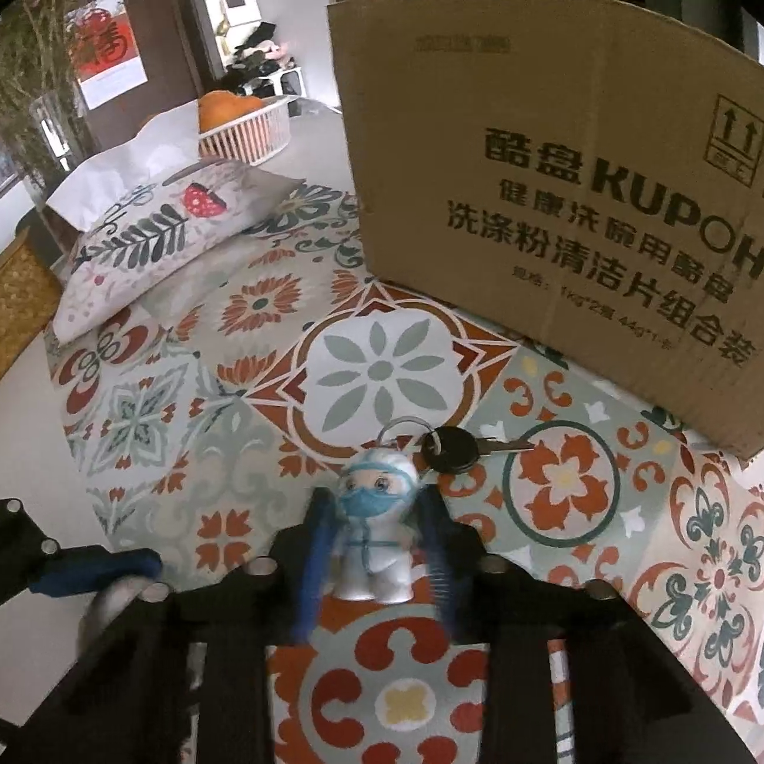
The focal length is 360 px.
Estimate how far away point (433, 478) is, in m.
0.13
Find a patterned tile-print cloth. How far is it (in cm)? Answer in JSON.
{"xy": [227, 394], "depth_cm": 16.9}
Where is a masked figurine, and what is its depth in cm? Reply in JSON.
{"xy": [377, 489], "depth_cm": 10.7}
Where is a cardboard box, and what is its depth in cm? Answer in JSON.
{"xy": [586, 173], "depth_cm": 8.3}
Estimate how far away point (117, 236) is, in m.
0.20
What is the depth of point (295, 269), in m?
0.22
